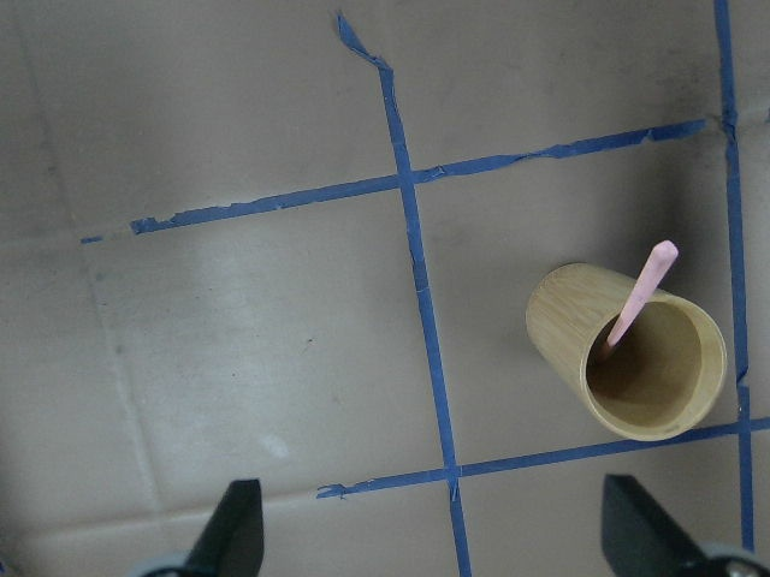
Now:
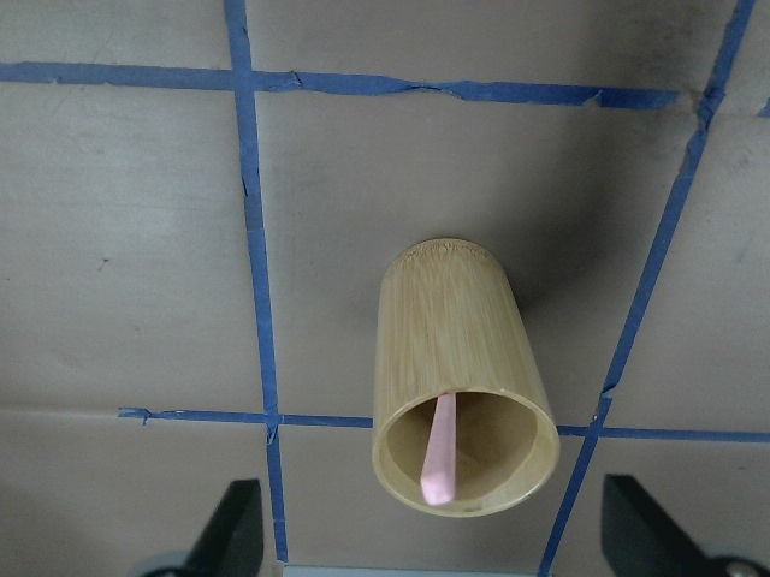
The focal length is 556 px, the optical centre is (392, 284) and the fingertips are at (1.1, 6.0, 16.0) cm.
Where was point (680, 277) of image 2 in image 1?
[761, 257]
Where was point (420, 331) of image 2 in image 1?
[583, 296]
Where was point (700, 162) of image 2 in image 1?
[740, 164]
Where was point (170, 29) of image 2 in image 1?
[355, 156]
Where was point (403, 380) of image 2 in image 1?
[588, 320]
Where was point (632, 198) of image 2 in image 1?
[700, 202]
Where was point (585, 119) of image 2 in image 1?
[646, 152]
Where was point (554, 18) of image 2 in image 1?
[604, 92]
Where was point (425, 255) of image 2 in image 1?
[558, 274]
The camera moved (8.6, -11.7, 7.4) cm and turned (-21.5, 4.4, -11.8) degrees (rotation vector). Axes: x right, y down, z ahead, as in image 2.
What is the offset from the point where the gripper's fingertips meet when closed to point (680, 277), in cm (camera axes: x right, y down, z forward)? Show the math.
Match in image 1: (761, 257)
Lens distortion: small
Corrected for the turn = (761, 257) rotated by (21.5, -4.4, 11.8) degrees = (743, 119)
Disparity in y = 119 - 277 = -158 px
Pixels from centre = 119 - 284 = -165 px
Depth = (focal length · move down - pixels from centre · move ahead) / disparity = (556 · (-11.7) - (-165) · 7.4) / (-158) = (-6505.2 - (-1221)) / (-158) = -5284.2 / (-158) = 33.4 cm
Right of the camera = (x - centre x) · depth / focal length = (680 - 392) · 33.4 / 556 = 17.3 cm
Down from the camera = (y - centre y) · depth / focal length = (277 - 284) · 33.4 / 556 = -0.4 cm
Offset = (right, down, depth) - fingertips = (17.3, -0.4, 33.4) - (1.1, 6.0, 16.0) = (16.2, -6.4, 17.4) cm
Would the fingertips close on that exact spot? no
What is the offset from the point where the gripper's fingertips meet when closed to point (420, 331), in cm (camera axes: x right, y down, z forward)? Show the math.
Match in image 1: (583, 296)
Lens distortion: small
Corrected for the turn = (583, 296) rotated by (21.5, -4.4, 11.8) degrees = (560, 120)
Disparity in y = 120 - 331 = -211 px
Pixels from centre = 120 - 284 = -164 px
Depth = (focal length · move down - pixels from centre · move ahead) / disparity = (556 · (-11.7) - (-164) · 7.4) / (-211) = (-6505.2 - (-1213.6)) / (-211) = -5291.6 / (-211) = 25.1 cm
Right of the camera = (x - centre x) · depth / focal length = (420 - 392) · 25.1 / 556 = 1.3 cm
Down from the camera = (y - centre y) · depth / focal length = (331 - 284) · 25.1 / 556 = 2.1 cm
Offset = (right, down, depth) - fingertips = (1.3, 2.1, 25.1) - (1.1, 6.0, 16.0) = (0.2, -3.9, 9.1) cm
Would the fingertips close on that exact spot? no
